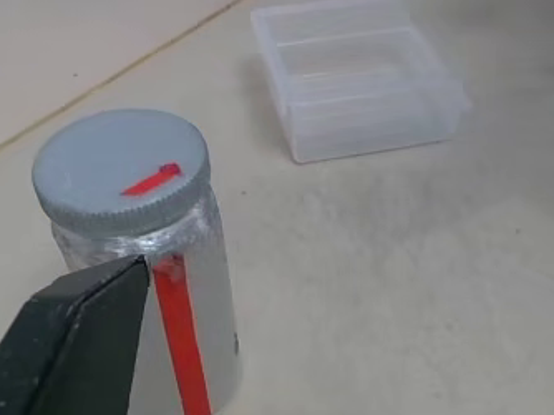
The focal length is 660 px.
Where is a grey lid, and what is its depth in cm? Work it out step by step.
Pixel: (110, 155)
Opposite edges: (32, 178), (207, 167)
Size in the image = √((207 − 32)² + (178 − 167)²) = 175 px
Real size ≈ 4.6 cm
Depth = focal length × real size / size in the image = 660 × 4.6 / 175 = 17.3 cm
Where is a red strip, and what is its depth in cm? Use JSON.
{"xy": [168, 273], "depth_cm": 18.8}
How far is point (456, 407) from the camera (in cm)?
23.7
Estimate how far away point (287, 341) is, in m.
0.258
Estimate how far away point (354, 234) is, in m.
0.299
